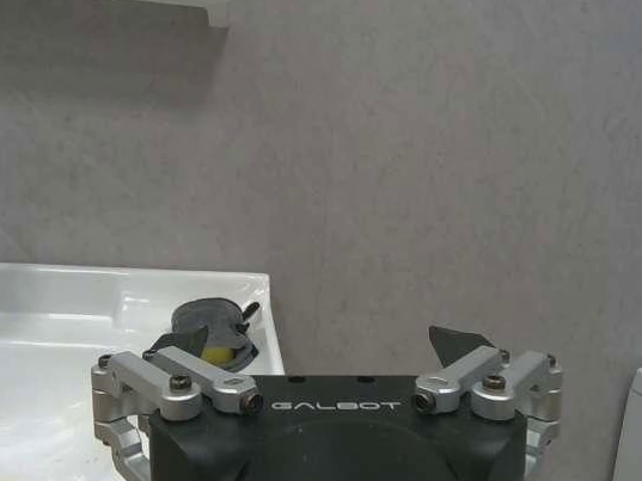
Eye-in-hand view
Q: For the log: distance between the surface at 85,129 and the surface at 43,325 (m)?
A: 0.28 meters.
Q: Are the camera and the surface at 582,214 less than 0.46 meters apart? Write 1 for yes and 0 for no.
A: 0
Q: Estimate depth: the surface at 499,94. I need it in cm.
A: 76 centimeters.
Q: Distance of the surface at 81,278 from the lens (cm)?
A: 66 centimeters.
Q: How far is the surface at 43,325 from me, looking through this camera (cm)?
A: 63 centimeters.
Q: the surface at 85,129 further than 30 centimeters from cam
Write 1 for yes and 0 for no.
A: 1
